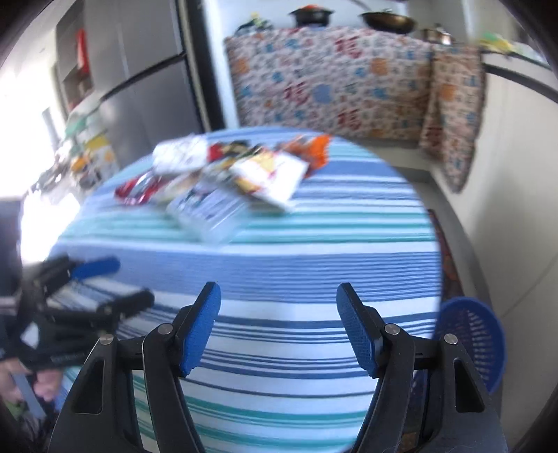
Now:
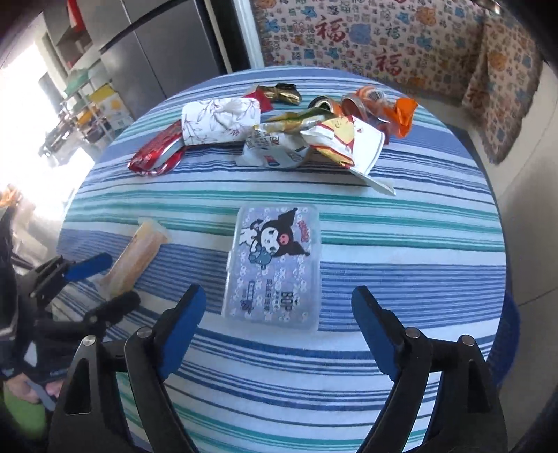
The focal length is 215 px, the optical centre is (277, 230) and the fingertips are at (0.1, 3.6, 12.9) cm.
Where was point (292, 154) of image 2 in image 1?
[226, 184]
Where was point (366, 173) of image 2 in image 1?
[286, 196]
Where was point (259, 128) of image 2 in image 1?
[208, 167]
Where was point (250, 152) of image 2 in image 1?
[202, 186]
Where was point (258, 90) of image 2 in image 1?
[217, 145]
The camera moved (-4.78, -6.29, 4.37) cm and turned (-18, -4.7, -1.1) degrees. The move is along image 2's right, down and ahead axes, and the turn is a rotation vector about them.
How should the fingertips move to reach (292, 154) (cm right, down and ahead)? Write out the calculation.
Same point in image 1: (226, 184)
Lens distortion: too large to triangulate
Depth ≈ 16.6 cm
Right of the camera ≈ 1.2 cm
Down from the camera ≈ -6.2 cm
Offset = (right, down, depth) − fingertips = (1.2, -6.2, 16.6) − (0.1, 3.6, 12.9) = (1.1, -9.8, 3.7) cm
Between the fingers? no
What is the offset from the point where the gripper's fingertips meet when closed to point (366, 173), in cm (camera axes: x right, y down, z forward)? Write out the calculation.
Same point in image 1: (286, 196)
Lens distortion: too large to triangulate
Depth ≈ 16.6 cm
Right of the camera ≈ 7.5 cm
Down from the camera ≈ -4.8 cm
Offset = (right, down, depth) − fingertips = (7.5, -4.8, 16.6) − (0.1, 3.6, 12.9) = (7.4, -8.4, 3.7) cm
Between the fingers? no
